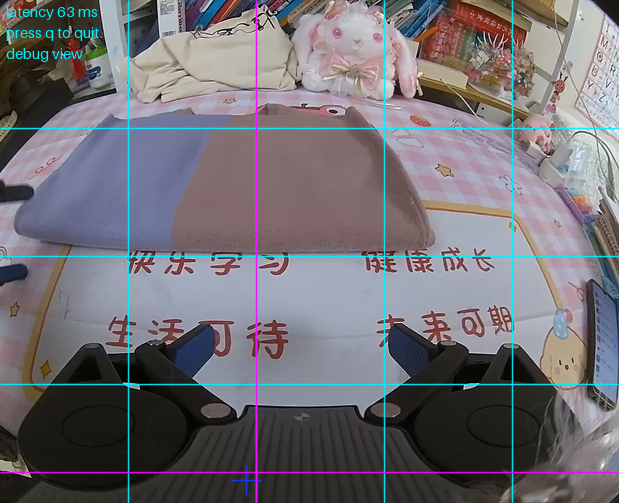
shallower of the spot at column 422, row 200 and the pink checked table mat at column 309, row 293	The pink checked table mat at column 309, row 293.
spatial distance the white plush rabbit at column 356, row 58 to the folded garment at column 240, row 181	0.307 m.
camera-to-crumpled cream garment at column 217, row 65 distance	0.400 m.
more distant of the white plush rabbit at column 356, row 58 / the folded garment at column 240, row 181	The white plush rabbit.
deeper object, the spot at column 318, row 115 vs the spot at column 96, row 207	The spot at column 318, row 115.
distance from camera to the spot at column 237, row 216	0.224 m.
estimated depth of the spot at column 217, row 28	0.397 m.
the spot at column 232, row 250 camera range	0.221 m.
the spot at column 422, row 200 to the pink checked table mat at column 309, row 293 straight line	0.166 m.
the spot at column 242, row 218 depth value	0.223 m.
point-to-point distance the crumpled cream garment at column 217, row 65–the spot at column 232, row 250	0.379 m.
